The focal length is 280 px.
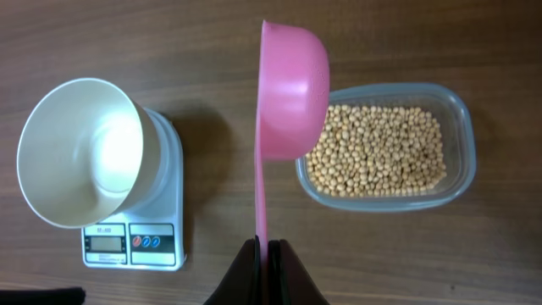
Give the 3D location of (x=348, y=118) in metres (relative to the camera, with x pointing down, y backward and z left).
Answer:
(-0.035, -0.283, -0.083)

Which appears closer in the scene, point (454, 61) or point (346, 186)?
point (346, 186)

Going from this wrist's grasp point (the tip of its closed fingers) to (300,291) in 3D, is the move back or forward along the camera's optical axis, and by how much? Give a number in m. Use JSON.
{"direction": "back", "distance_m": 0.035}

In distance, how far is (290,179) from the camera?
346 mm

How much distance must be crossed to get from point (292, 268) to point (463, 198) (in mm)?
312

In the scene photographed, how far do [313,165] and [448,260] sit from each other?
0.607 feet

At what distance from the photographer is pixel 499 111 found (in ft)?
0.998

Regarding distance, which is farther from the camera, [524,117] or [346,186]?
[524,117]

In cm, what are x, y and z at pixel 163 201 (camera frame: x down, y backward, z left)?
(6.4, -35.5, 13.5)

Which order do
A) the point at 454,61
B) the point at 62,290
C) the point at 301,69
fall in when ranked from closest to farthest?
1. the point at 301,69
2. the point at 62,290
3. the point at 454,61

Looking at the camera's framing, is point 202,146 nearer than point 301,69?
No

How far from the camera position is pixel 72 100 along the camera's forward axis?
1.081 ft

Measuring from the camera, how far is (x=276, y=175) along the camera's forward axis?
0.351 m

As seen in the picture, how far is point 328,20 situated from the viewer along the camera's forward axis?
1.192 feet

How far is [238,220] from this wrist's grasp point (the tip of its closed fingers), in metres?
0.267

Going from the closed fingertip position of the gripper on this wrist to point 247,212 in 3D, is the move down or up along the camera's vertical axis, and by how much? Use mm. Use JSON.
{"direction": "down", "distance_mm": 42}

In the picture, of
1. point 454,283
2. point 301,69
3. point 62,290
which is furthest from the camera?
point 454,283

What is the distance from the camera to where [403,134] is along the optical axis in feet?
0.952

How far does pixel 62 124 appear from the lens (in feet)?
1.120

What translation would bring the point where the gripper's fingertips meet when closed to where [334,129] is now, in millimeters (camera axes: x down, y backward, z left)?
(-58, -184, -67)

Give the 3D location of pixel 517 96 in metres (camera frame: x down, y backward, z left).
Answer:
(-0.062, -0.302, -0.278)

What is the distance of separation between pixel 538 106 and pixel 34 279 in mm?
702

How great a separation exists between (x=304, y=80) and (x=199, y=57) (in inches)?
13.10

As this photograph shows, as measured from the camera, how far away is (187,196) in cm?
37.5

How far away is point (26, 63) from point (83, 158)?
0.263m

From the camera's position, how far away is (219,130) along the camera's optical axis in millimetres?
377

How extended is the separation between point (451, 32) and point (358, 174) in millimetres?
217
